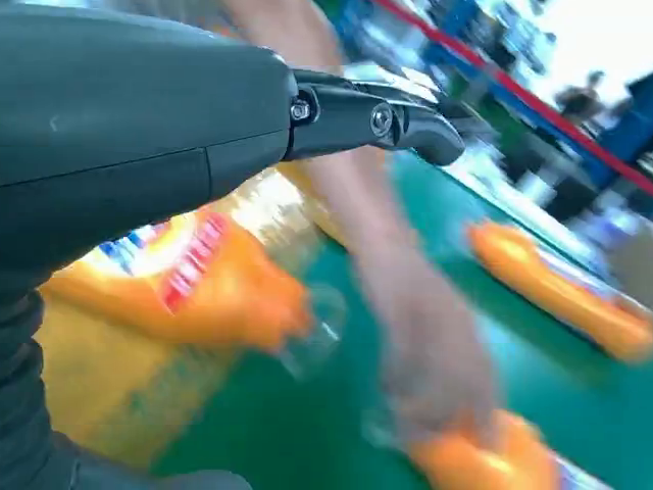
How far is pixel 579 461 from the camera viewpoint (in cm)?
38.0

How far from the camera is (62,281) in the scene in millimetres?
272

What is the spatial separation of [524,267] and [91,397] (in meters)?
0.483

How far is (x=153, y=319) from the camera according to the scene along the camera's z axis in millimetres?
278

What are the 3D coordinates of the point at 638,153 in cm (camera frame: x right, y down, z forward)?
(153.0, -44.9, 207.0)

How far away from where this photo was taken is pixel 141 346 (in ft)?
0.913

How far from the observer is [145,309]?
27.7 centimetres

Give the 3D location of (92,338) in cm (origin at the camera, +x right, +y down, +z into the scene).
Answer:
(-14.1, 5.6, 26.8)

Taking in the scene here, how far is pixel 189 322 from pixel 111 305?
0.048 m

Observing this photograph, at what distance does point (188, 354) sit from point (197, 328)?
0.022m

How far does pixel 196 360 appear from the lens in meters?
0.289

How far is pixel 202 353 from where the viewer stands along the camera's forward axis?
29.4 centimetres

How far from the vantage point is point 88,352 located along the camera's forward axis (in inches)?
10.27

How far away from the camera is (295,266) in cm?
40.4

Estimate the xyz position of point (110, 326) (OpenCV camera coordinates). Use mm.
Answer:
(-136, 51, 279)
